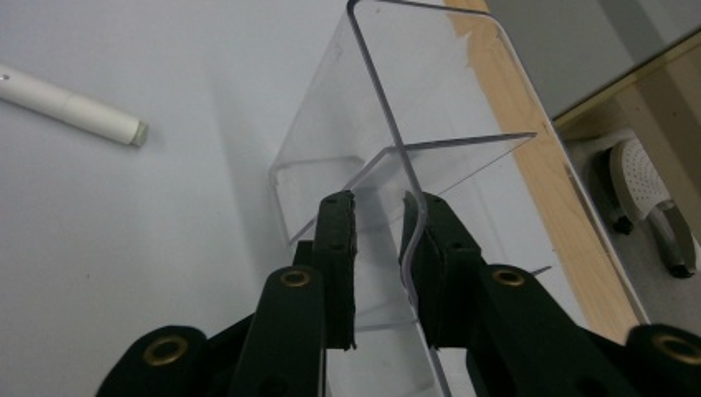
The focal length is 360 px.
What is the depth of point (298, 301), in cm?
6.3
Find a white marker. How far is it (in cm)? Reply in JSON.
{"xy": [35, 95], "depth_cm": 13.6}
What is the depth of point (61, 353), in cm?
12.1
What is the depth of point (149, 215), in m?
0.148
